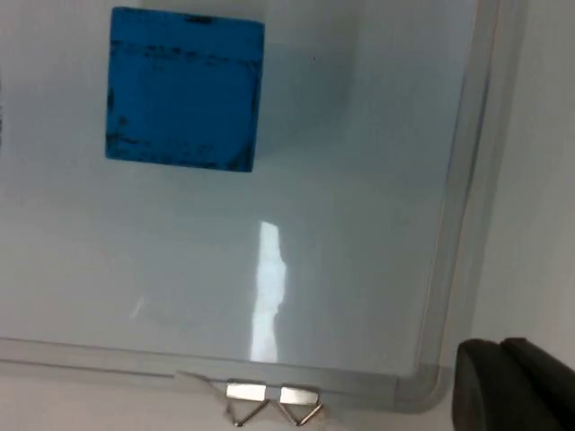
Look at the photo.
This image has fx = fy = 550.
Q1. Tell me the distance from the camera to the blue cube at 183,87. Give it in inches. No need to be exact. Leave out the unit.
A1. 7

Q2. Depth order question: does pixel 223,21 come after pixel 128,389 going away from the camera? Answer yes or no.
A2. no

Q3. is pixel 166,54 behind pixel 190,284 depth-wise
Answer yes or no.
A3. no

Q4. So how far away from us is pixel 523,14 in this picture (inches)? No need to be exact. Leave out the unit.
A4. 9

